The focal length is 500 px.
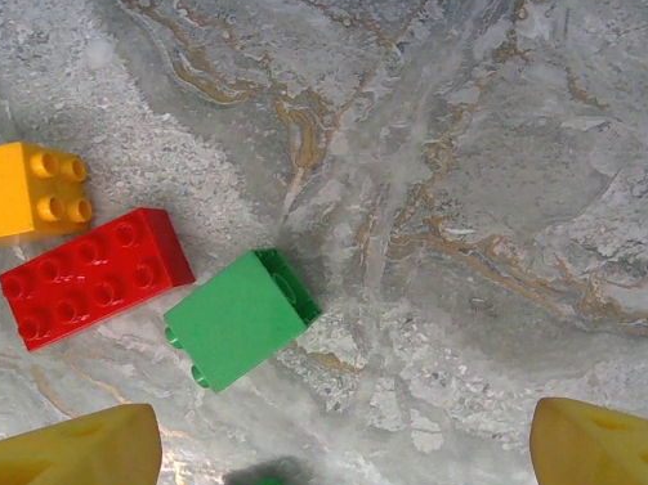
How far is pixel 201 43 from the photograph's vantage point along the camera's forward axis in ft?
0.65

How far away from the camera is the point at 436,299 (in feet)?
0.61

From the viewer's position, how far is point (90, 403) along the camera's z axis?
20.7 cm

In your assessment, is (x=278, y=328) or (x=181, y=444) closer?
(x=278, y=328)

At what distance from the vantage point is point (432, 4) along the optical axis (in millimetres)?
184

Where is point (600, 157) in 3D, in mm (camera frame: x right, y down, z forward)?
(99, -30, 175)

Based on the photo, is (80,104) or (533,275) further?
(80,104)

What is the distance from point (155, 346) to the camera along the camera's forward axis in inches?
7.97

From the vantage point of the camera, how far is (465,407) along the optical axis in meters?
0.18

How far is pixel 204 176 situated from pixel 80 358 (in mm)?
90

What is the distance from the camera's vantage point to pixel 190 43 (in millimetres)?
199

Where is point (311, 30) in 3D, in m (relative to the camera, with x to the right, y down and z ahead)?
(-0.005, -0.081, 0.191)

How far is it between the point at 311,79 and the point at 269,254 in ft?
0.23

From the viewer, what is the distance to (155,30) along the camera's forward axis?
20.1cm

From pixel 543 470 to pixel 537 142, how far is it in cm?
12.4

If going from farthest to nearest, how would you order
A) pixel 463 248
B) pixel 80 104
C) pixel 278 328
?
pixel 80 104 → pixel 463 248 → pixel 278 328

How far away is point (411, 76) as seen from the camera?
0.18m

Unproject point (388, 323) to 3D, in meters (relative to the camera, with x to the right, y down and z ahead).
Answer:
(0.024, 0.030, 0.188)

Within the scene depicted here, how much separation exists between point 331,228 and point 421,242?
3.4 centimetres

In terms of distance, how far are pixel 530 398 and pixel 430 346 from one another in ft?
0.13

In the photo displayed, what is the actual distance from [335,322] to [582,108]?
0.12m

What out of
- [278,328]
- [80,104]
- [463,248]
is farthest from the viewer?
[80,104]

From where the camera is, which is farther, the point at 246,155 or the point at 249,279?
the point at 246,155
